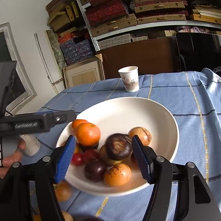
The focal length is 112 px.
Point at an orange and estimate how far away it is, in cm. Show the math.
Location: (88, 134)
Edges: (75, 134), (101, 134)
Span in the image = 101 - 75 = 26 px
Real span ≈ 4.6 cm
Depth = focal length * real span / span in the image = 112 * 4.6 / 26 = 19.8 cm
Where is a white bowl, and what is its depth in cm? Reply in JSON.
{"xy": [140, 111], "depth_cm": 27.7}
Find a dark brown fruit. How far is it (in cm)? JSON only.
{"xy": [118, 146], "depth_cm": 15.4}
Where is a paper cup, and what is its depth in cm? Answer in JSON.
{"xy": [130, 78], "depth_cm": 37.3}
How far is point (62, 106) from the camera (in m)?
0.497
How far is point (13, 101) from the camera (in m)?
1.058
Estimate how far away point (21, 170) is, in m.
0.057
